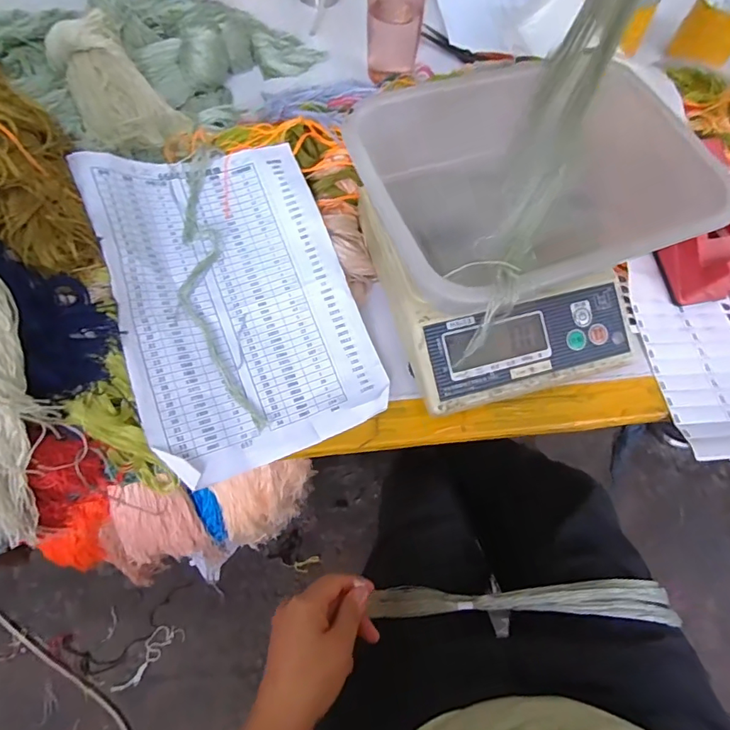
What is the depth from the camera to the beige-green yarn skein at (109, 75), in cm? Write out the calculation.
Opposite edges: (52, 27), (160, 161)
Physical size across the line of sight ≈ 19.5 cm
Apparent size = √((160 - 52)² + (161 - 27)²) = 172 px
Focal length ≈ 480 px
Depth = focal length × physical size / apparent size = 480 × 19.5 / 172 = 54.4 cm
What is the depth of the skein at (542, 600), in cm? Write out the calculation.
Opposite edges: (370, 594), (671, 604)
Physical size across the line of sight ≈ 31.9 cm
Apparent size = √((671 - 370)² + (604 - 594)²) = 301 px
Depth = focal length × physical size / apparent size = 480 × 31.9 / 301 = 50.9 cm
